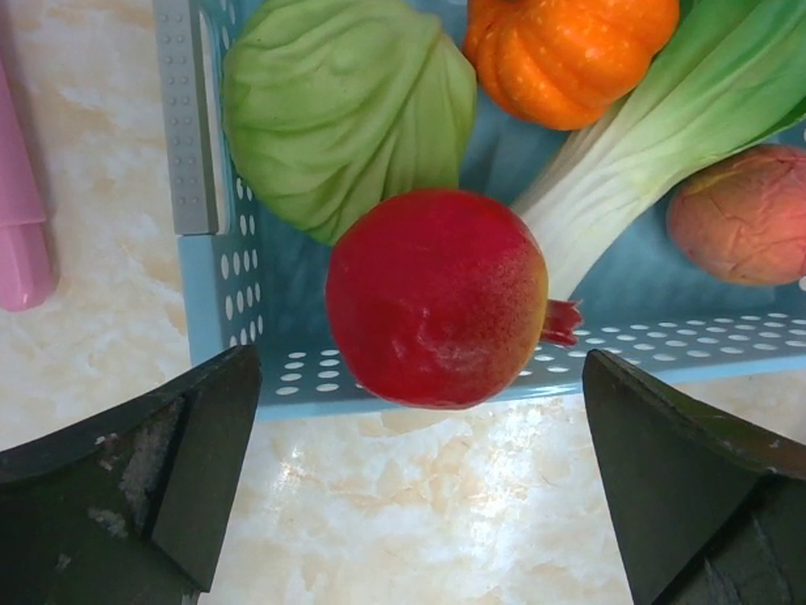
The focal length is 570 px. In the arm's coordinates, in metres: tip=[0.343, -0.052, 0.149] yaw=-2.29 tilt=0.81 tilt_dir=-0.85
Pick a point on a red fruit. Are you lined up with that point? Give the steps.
Red fruit: at (443, 314)
Where the gripper would land if it went straight down: (411, 357)
Offset right in the picture ≈ 0.009 m
Offset up in the picture ≈ 0.013 m
Picture right, in the arm's axes = (cos(yaw), sin(yaw)) = (cos(-2.29), sin(-2.29)) = (-0.659, -0.752)
Picture up, in the arm's axes = (-sin(yaw), cos(yaw)) = (0.752, -0.659)
Move = offset right × picture right + offset up × picture up = 0.009 × (-0.659, -0.752) + 0.013 × (0.752, -0.659) = (0.004, -0.015) m
Goal = tip + move = (0.343, -0.052) + (0.004, -0.015) = (0.347, -0.067) m
Length of the move = √(0.004² + (-0.015)²) = 0.016 m
Lined up (within 0.02 m)? 0.016 < 0.02, so yes
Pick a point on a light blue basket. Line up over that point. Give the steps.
Light blue basket: at (694, 327)
Where the gripper would land if it went straight down: (411, 357)
Offset right in the picture ≈ 0.148 m
Offset up in the picture ≈ -0.005 m, after correcting for the viewing angle (in raw pixels, the point is above the landing spot)
Picture right, in the arm's axes = (cos(yaw), sin(yaw)) = (cos(-2.29), sin(-2.29)) = (-0.659, -0.752)
Picture up, in the arm's axes = (-sin(yaw), cos(yaw)) = (0.752, -0.659)
Move = offset right × picture right + offset up × picture up = 0.148 × (-0.659, -0.752) + (-0.005) × (0.752, -0.659) = (-0.101, -0.108) m
Goal = tip + move = (0.343, -0.052) + (-0.101, -0.108) = (0.242, -0.160) m
Length of the move = √((-0.101)² + (-0.108)²) = 0.148 m
Already lined up (within 0.02 m)? 0.148 ≥ 0.02, so no
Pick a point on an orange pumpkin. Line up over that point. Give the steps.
Orange pumpkin: at (563, 43)
Where the gripper would land if it went straight down: (411, 357)
Offset right in the picture ≈ 0.055 m
Offset up in the picture ≈ 0.100 m
Picture right, in the arm's axes = (cos(yaw), sin(yaw)) = (cos(-2.29), sin(-2.29)) = (-0.659, -0.752)
Picture up, in the arm's axes = (-sin(yaw), cos(yaw)) = (0.752, -0.659)
Move = offset right × picture right + offset up × picture up = 0.055 × (-0.659, -0.752) + 0.100 × (0.752, -0.659) = (0.039, -0.107) m
Goal = tip + move = (0.343, -0.052) + (0.039, -0.107) = (0.382, -0.159) m
Length of the move = √(0.039² + (-0.107)²) = 0.114 m
Already lined up (within 0.02 m)? 0.114 ≥ 0.02, so no
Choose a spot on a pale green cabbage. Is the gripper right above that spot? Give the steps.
Pale green cabbage: at (348, 75)
Where the gripper would land if it went straight down: (411, 357)
Offset right in the picture ≈ -0.016 m
Offset up in the picture ≈ 0.085 m
Picture right, in the arm's axes = (cos(yaw), sin(yaw)) = (cos(-2.29), sin(-2.29)) = (-0.659, -0.752)
Picture up, in the arm's axes = (-sin(yaw), cos(yaw)) = (0.752, -0.659)
Move = offset right × picture right + offset up × picture up = -0.016 × (-0.659, -0.752) + 0.085 × (0.752, -0.659) = (0.074, -0.044) m
Goal = tip + move = (0.343, -0.052) + (0.074, -0.044) = (0.417, -0.096) m
Length of the move = √(0.074² + (-0.044)²) = 0.086 m
Lined up (within 0.02 m)? 0.086 ≥ 0.02, so no
